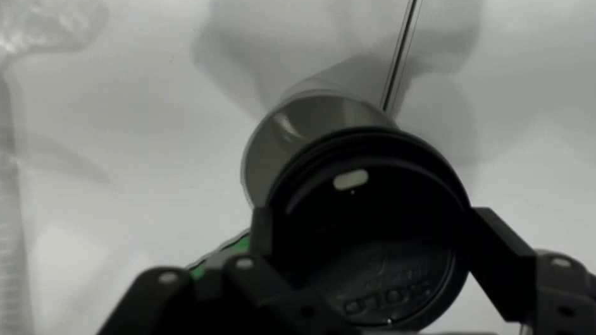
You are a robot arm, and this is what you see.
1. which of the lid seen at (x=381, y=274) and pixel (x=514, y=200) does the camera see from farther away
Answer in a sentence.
That would be pixel (x=514, y=200).
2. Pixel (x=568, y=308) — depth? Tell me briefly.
97 mm or so.
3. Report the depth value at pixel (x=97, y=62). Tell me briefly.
Maybe 270 mm.
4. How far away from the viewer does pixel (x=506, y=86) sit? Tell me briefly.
Close to 290 mm.
